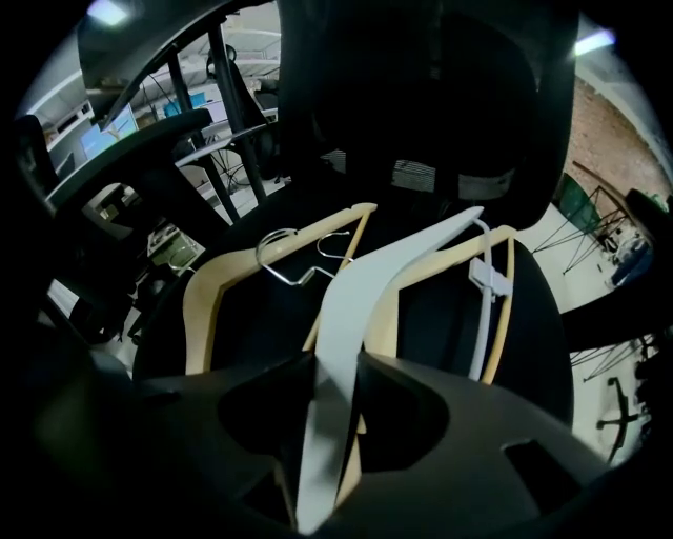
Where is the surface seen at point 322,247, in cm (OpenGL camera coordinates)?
(-1.7, 2.5, -19.6)

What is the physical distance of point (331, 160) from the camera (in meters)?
0.262

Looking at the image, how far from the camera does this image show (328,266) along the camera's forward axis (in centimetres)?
17.7

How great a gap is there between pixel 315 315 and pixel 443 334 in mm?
116

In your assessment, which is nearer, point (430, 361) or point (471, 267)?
point (430, 361)

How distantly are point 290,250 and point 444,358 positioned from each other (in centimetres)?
19.0

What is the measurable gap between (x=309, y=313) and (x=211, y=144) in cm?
49.1

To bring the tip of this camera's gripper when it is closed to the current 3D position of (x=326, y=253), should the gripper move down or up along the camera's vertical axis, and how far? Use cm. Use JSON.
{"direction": "up", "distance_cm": 7.1}

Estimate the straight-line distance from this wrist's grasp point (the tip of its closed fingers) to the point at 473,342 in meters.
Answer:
0.133

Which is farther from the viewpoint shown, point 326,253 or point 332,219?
point 332,219

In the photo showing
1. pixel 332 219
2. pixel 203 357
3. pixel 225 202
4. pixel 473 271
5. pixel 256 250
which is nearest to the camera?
pixel 203 357

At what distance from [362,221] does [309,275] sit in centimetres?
12.2

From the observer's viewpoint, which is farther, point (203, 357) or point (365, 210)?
point (365, 210)

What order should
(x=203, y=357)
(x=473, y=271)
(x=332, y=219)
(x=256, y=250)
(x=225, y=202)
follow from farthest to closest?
(x=225, y=202) → (x=332, y=219) → (x=256, y=250) → (x=473, y=271) → (x=203, y=357)

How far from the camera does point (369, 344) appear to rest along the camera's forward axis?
114 mm

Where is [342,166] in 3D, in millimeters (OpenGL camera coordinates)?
(12, 189, -267)

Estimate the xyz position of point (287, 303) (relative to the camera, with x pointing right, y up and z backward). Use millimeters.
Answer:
(-45, -33, -145)

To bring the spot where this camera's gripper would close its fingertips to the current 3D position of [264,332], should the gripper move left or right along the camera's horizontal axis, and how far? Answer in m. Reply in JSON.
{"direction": "left", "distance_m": 0.056}

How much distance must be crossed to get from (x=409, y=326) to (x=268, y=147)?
1073 mm

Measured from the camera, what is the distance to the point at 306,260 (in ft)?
0.594

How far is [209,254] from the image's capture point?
184 mm

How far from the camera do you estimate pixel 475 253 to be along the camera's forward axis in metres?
0.152

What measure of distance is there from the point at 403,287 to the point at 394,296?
0.015 m

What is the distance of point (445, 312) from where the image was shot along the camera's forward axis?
130mm

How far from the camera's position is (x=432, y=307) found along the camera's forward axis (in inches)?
5.27

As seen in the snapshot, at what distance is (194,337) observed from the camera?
0.112m

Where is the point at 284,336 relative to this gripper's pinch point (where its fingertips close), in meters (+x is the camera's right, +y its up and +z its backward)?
(-0.037, -0.005, -0.021)
